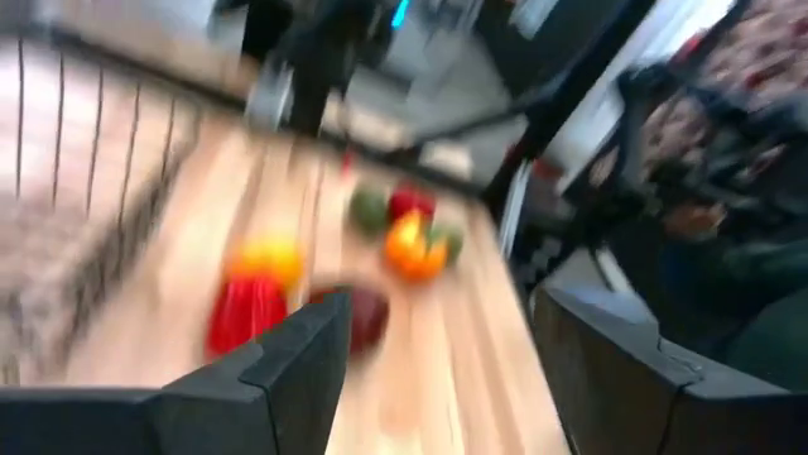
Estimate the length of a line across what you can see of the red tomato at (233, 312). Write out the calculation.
Actual span ~ 6.3 cm
Edges: (209, 326), (280, 287)
Span in pixels = sqrt((280 - 209)**2 + (326 - 287)**2) = 81 px
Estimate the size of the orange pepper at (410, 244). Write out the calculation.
Actual span ~ 8.3 cm
Edges: (392, 226), (439, 272)
Span in pixels = sqrt((439 - 392)**2 + (272 - 226)**2) = 66 px
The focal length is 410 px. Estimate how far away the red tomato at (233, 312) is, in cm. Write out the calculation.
Depth = focal length * actual span / span in pixels = 410 * 6.3 / 81 = 31.9 cm
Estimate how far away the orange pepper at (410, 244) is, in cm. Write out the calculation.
Depth = focal length * actual span / span in pixels = 410 * 8.3 / 66 = 51.6 cm
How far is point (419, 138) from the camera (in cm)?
68.5
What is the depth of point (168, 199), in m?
0.442
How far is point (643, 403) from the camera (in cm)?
6.4
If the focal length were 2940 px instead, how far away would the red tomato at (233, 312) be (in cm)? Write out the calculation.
Depth = focal length * actual span / span in pixels = 2940 * 6.3 / 81 = 228.7 cm
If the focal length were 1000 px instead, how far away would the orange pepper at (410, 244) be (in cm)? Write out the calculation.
Depth = focal length * actual span / span in pixels = 1000 * 8.3 / 66 = 125.8 cm
